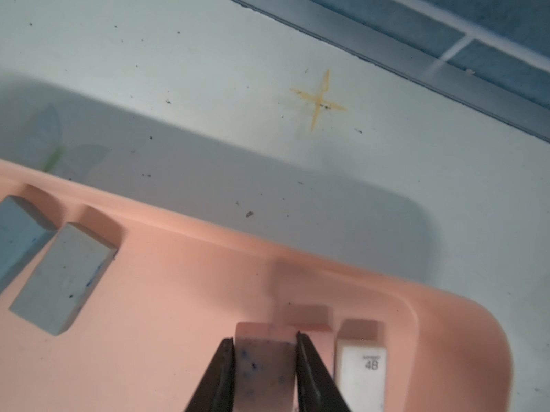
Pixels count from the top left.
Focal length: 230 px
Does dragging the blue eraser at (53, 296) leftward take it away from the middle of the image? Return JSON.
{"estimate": "yes"}
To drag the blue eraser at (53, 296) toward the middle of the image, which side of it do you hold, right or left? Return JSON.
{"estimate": "right"}
